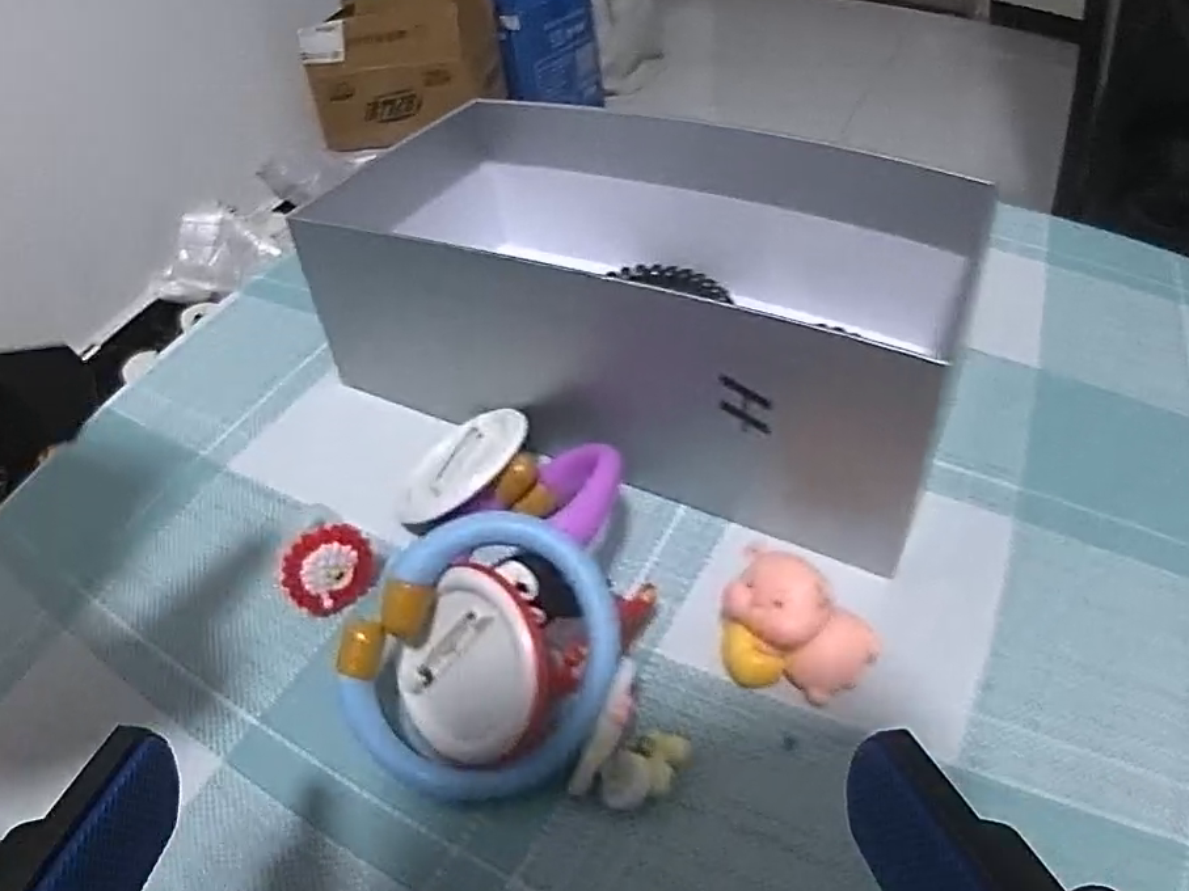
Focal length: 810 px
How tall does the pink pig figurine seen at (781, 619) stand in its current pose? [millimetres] 21
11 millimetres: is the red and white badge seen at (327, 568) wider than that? yes
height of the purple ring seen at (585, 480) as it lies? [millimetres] 31
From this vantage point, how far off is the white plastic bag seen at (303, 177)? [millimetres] 1128
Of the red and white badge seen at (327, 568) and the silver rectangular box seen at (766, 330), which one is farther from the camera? red and white badge
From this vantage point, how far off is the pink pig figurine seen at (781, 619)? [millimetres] 154
